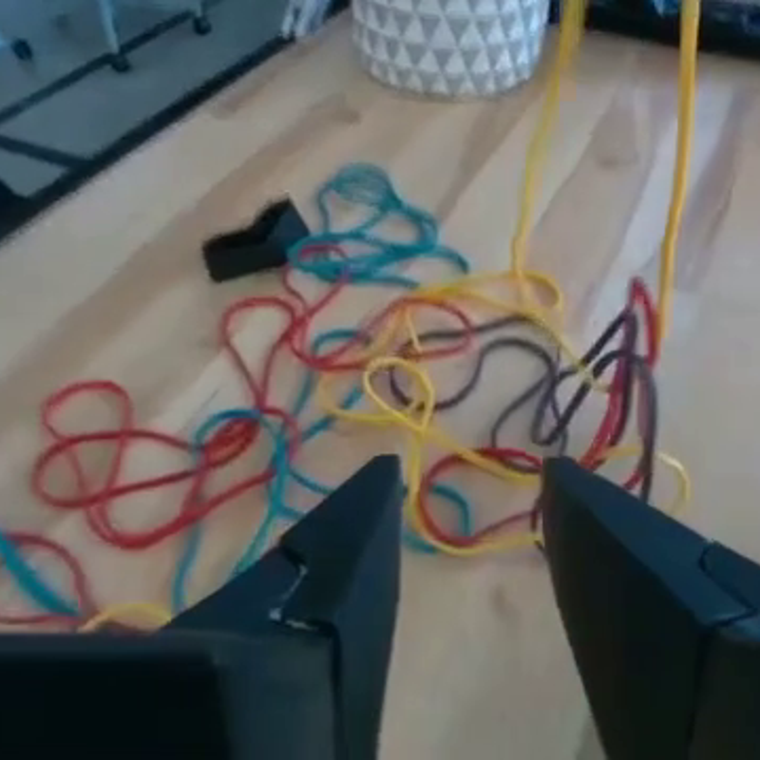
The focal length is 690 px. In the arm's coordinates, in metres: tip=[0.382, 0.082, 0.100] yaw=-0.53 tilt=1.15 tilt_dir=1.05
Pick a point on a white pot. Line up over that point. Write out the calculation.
White pot: pixel (454, 49)
Where the gripper would land: (468, 729)
Error right in the picture ≈ 0.008 m (measured in the arm's xy plane; from this camera angle, the point appears left of the landing spot)
Error up in the picture ≈ 0.370 m
Picture right, in the arm's axes = (cos(yaw), sin(yaw)) = (cos(-0.53), sin(-0.53)) = (0.863, -0.506)
Picture up, in the arm's axes = (-sin(yaw), cos(yaw)) = (0.506, 0.863)
Move = error right × picture right + error up × picture up = 0.008 × (0.863, -0.506) + 0.370 × (0.506, 0.863) = (0.194, 0.315) m
Goal = tip + move = (0.382, 0.082) + (0.194, 0.315) = (0.576, 0.397) m
Distance to move = √(0.194² + 0.315²) = 0.370 m
Lined up before moving (within 0.02 m)? 0.370 ≥ 0.02, so no
